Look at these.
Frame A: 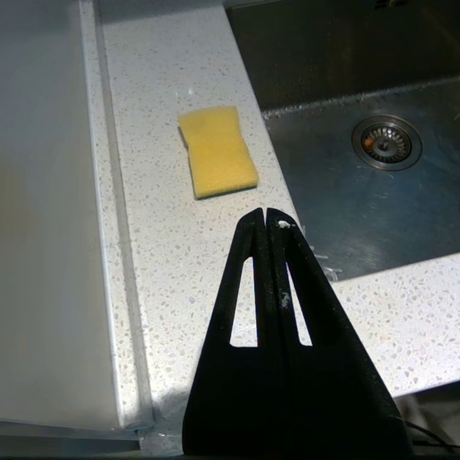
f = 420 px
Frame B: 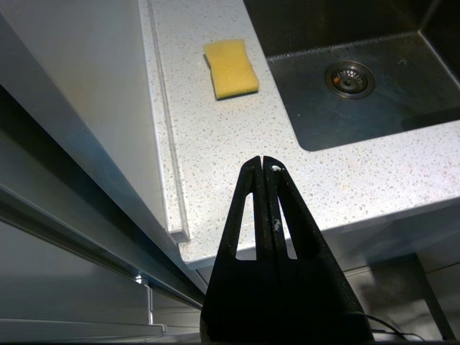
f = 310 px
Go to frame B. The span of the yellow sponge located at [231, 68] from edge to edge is 5.6 centimetres.
